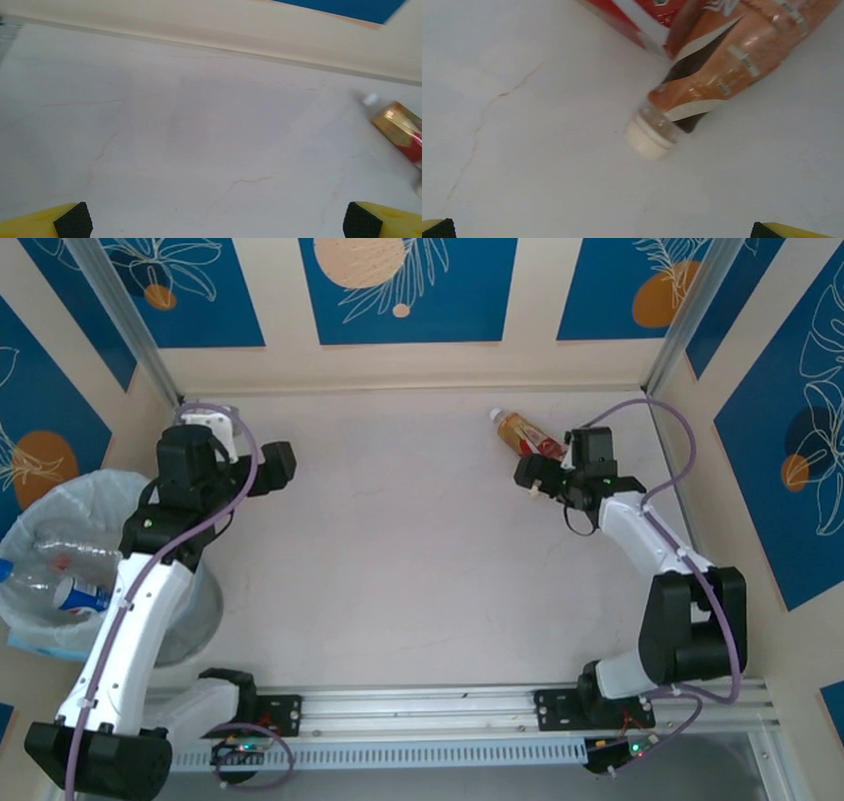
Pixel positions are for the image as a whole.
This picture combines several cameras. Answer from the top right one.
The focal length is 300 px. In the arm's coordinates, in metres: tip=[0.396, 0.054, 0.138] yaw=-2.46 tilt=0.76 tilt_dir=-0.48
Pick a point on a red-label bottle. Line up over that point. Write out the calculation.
Red-label bottle: pixel (745, 38)
Spot straight below the gripper: (665, 212)
Offset right in the picture ≈ 0.054 m
Offset up in the picture ≈ 0.092 m
Picture right, in the arm's axes = (cos(yaw), sin(yaw)) = (cos(-2.46), sin(-2.46)) = (-0.777, -0.630)
Picture up, in the arm's axes = (-sin(yaw), cos(yaw)) = (0.630, -0.777)
Move = offset right × picture right + offset up × picture up = 0.054 × (-0.777, -0.630) + 0.092 × (0.630, -0.777) = (0.016, -0.106) m
Target = tip + move = (0.396, 0.054) + (0.016, -0.106) = (0.412, -0.052) m
Length of the move = √(0.016² + (-0.106)²) = 0.107 m
Lined up before the move (within 0.02 m)? 0.107 ≥ 0.02, so no
